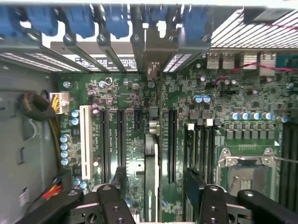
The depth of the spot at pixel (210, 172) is twenty-three centimetres.
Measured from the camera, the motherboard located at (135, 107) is twenty-two centimetres away.
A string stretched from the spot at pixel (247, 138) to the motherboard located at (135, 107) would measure fourteen centimetres.
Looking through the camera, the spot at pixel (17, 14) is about ten centimetres away.
